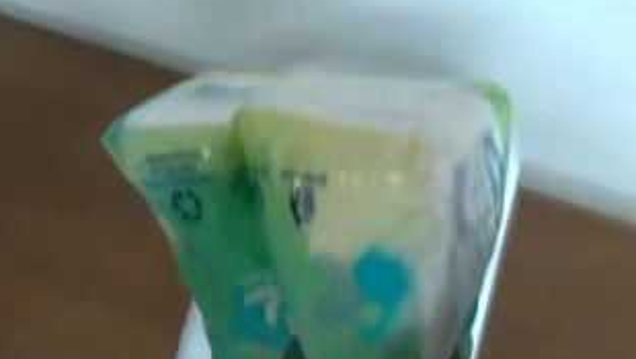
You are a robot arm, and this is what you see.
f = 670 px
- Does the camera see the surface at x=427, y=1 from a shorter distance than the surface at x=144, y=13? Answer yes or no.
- yes
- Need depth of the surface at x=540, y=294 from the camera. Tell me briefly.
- The surface at x=540, y=294 sits about 27.5 centimeters away.
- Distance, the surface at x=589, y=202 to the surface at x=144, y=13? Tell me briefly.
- Estimated: 22.0 centimeters.
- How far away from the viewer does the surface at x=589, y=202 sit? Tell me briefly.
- The surface at x=589, y=202 sits about 28.9 centimeters away.
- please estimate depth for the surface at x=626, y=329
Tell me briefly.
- Close to 26.6 centimeters.
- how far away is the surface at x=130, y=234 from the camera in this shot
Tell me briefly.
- I'd say 30.1 centimeters.
